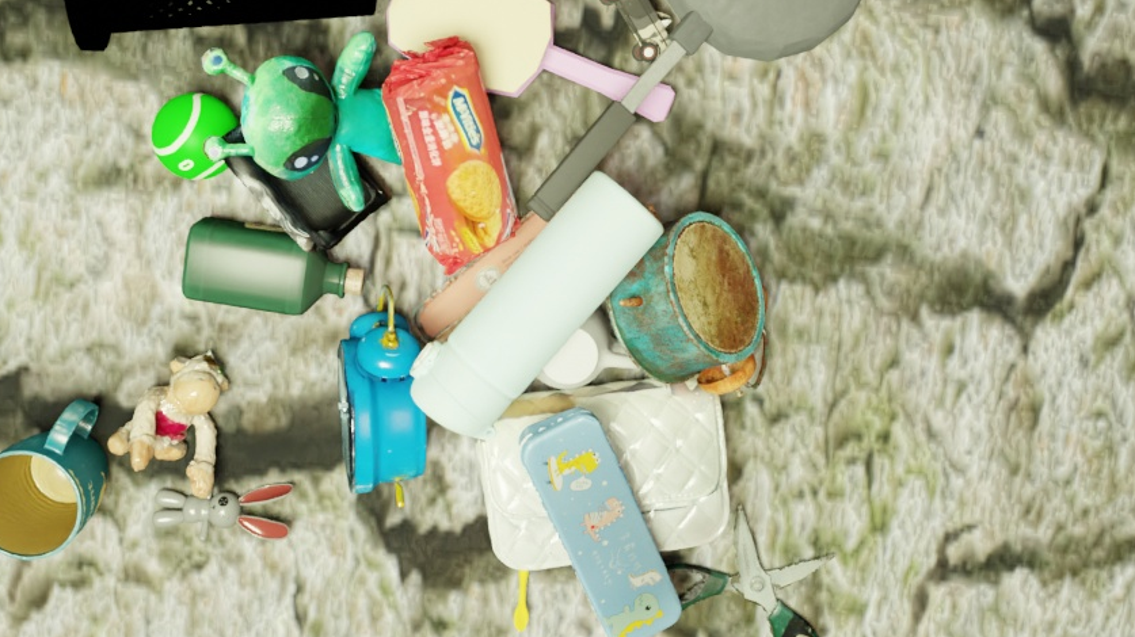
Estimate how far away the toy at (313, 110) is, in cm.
90.5
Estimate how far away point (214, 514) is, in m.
0.979
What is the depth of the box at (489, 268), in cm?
95.9
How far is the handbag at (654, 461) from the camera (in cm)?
96.4
